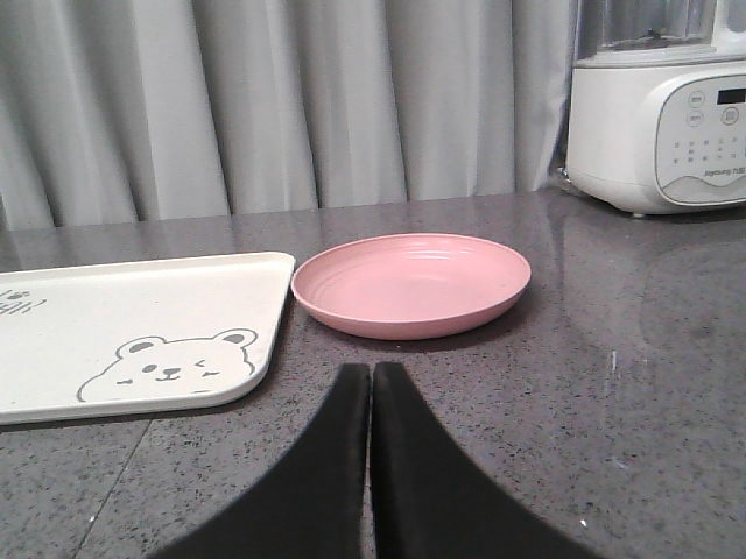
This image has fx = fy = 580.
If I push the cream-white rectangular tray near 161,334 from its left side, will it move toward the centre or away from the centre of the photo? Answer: toward the centre
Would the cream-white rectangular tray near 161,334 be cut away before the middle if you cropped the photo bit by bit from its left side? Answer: yes
